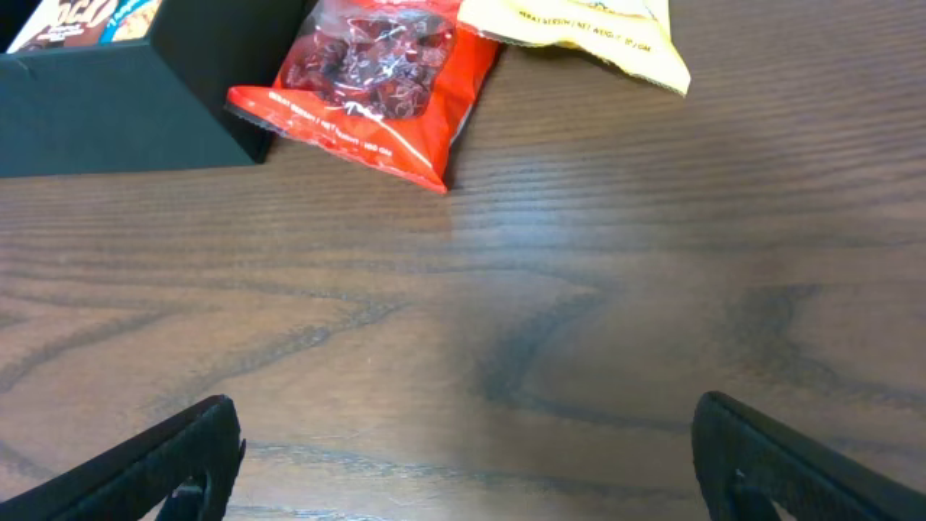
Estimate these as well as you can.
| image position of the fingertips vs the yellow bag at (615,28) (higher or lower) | lower |
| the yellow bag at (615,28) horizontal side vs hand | right |
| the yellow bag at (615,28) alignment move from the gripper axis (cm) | right 6.9, up 7.8 |
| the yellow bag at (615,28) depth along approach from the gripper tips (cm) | 16.2 |
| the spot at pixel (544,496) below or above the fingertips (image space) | below |
